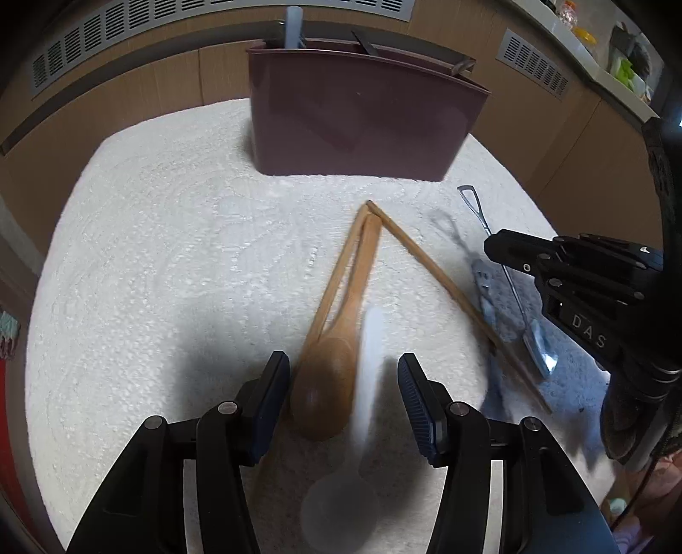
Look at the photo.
Relative to the camera, the wooden spoon at (x=328, y=383) sits at a depth of 11.5 cm.
The segment joining the wooden spoon at (x=328, y=383) and the white plastic spoon at (x=367, y=383) has a length of 2.3 cm.
The real-world distance between the surface at (x=390, y=371) and the surface at (x=171, y=153) is approximately 27.6 cm.
The front-to-back separation from the surface at (x=272, y=300) back to the surface at (x=542, y=210) is 46.8 cm.
Along the camera's viewing axis, the white plastic spoon at (x=367, y=383) is 12.7 cm out.
